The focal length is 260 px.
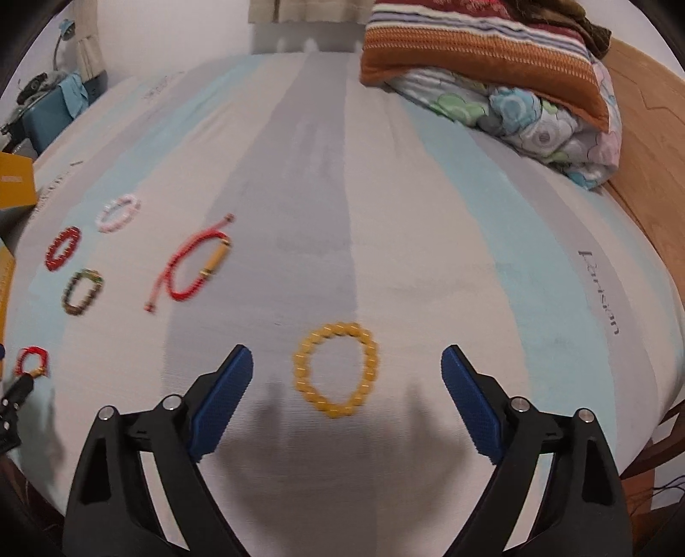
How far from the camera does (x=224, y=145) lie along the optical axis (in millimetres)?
339

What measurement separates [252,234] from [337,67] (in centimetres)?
77.0

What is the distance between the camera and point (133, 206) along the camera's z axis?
0.778 feet

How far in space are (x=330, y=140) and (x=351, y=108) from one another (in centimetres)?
18.5

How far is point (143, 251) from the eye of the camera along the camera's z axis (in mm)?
207

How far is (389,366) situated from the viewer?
0.184 m

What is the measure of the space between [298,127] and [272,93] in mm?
241

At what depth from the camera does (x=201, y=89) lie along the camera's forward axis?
0.525 m

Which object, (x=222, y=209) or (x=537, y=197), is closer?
(x=222, y=209)

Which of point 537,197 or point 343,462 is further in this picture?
point 537,197

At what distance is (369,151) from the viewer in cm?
36.2

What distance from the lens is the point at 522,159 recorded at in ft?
1.556

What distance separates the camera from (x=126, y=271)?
191mm

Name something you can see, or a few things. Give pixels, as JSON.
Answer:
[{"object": "striped pillow", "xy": [492, 55]}, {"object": "yellow bead bracelet", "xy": [337, 369]}]

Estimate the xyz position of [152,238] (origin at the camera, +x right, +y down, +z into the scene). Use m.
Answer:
(-0.207, -0.043, 0.218)

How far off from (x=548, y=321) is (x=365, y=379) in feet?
0.666

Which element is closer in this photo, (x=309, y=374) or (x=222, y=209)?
(x=309, y=374)

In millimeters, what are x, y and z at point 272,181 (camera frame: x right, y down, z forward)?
(-90, -115, 287)
